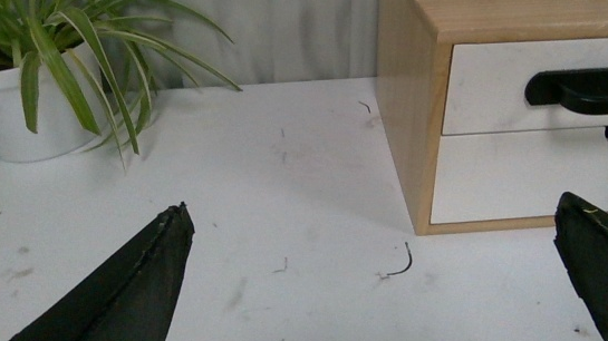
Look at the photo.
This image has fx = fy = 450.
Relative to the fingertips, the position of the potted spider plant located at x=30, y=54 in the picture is higher.
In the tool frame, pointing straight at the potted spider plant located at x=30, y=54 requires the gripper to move down.
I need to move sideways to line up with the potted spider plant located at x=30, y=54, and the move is 28.9 centimetres left.
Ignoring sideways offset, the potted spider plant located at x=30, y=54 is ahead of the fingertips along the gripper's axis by 31.8 centimetres.
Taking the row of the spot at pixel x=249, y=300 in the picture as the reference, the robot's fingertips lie above it.
